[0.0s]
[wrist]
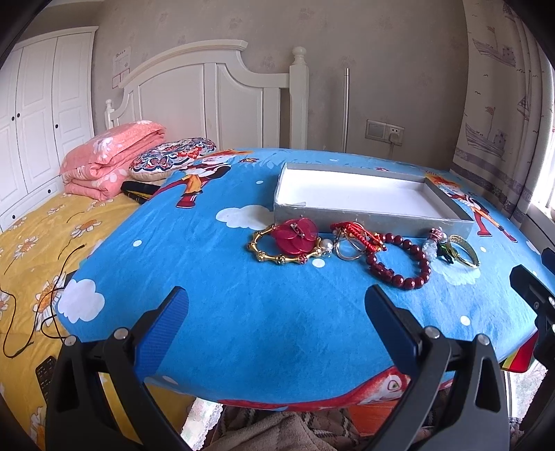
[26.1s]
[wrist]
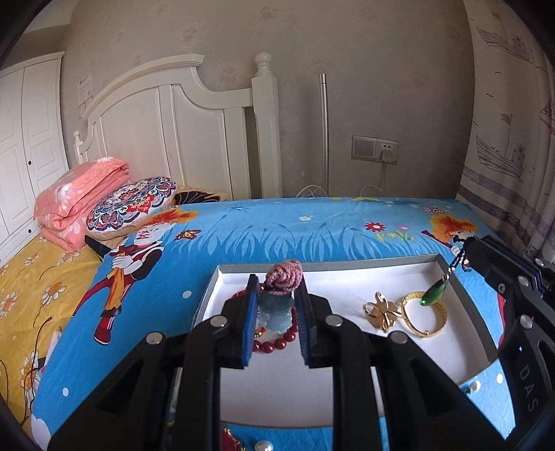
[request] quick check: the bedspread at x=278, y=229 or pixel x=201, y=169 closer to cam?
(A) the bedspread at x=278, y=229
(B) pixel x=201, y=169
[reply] (A) the bedspread at x=278, y=229
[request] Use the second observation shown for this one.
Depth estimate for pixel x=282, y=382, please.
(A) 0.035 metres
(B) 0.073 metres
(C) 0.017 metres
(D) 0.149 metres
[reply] (D) 0.149 metres
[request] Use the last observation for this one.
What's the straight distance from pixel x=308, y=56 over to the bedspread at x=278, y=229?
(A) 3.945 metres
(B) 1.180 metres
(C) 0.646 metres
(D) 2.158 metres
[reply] (C) 0.646 metres
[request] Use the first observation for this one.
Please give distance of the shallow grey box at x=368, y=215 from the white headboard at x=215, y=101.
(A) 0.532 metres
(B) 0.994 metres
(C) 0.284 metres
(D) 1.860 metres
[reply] (B) 0.994 metres
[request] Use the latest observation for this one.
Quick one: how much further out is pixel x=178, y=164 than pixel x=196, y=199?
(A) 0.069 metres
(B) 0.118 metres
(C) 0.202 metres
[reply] (B) 0.118 metres
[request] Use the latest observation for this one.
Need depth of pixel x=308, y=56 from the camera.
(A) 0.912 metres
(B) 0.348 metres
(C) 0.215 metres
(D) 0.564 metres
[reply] (D) 0.564 metres
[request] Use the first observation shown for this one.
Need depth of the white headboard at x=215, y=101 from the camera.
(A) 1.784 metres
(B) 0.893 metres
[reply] (B) 0.893 metres
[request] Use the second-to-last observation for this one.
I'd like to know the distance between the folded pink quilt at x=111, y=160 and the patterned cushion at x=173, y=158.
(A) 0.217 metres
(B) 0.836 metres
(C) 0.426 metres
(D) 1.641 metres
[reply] (C) 0.426 metres
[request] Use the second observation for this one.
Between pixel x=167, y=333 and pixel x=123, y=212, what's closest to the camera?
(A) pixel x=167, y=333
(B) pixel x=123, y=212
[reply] (A) pixel x=167, y=333
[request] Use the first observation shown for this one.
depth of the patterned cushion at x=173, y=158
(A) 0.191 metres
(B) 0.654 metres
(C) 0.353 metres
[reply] (B) 0.654 metres
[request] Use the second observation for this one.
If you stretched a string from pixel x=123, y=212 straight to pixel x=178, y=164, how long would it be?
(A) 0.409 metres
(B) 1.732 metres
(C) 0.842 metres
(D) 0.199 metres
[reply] (A) 0.409 metres
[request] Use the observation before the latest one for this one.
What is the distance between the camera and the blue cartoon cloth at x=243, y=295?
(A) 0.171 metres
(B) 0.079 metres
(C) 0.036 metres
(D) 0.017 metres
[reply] (A) 0.171 metres
